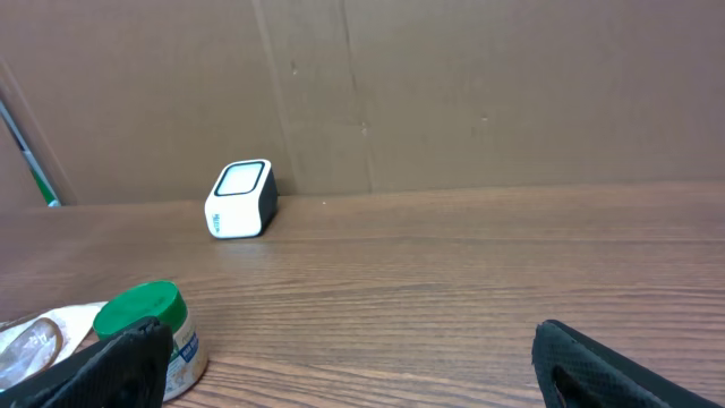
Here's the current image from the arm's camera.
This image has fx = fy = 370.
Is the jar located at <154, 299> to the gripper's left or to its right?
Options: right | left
left
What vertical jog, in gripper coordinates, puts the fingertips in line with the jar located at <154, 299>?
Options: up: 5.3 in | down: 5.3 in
down: 5.3 in
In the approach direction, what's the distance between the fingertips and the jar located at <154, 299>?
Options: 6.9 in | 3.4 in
6.9 in
